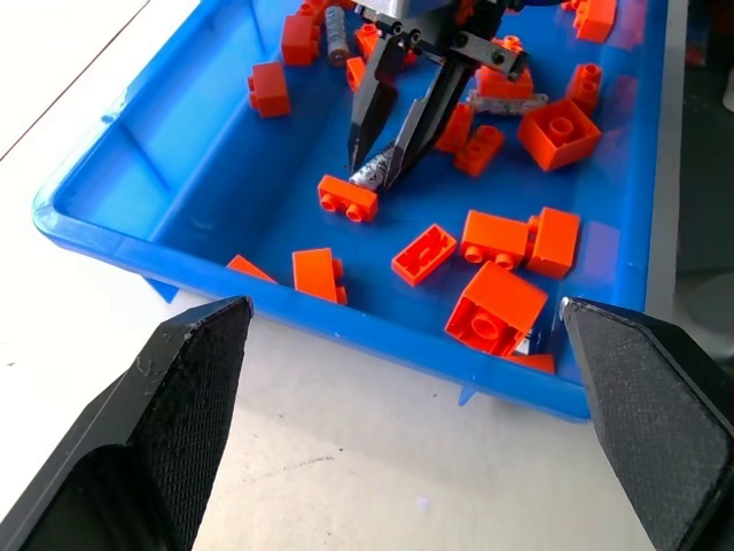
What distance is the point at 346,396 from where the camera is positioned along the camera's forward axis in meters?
0.198

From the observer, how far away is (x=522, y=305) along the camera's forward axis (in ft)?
0.594

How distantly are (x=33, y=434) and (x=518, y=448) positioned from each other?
0.667 feet

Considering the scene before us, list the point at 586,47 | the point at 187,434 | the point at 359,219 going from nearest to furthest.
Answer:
the point at 187,434, the point at 359,219, the point at 586,47

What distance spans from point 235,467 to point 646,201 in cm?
19.5

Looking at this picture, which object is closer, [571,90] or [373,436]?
[373,436]

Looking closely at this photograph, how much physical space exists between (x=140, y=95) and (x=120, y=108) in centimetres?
1.1

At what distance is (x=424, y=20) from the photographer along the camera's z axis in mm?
200

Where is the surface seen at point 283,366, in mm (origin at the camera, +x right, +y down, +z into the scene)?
(-37, 39, 203)

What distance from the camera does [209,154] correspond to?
25.0 cm

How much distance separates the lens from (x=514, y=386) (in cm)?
14.5

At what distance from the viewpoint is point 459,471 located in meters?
0.184

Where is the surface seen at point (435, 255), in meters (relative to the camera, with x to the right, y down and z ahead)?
(0.032, -0.012, 0.216)

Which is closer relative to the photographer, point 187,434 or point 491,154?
point 187,434

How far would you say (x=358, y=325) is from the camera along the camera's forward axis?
0.154 metres

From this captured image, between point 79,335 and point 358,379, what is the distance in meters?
0.131

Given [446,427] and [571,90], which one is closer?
[446,427]

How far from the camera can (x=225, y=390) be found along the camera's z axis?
0.083m

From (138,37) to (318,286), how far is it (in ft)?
0.778

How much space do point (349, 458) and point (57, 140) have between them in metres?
0.243

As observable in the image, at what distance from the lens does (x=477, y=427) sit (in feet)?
0.631

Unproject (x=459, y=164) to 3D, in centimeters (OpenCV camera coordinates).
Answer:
(5.0, -6.3, 24.5)

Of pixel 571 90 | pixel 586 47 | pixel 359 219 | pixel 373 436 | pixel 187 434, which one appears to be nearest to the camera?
pixel 187 434
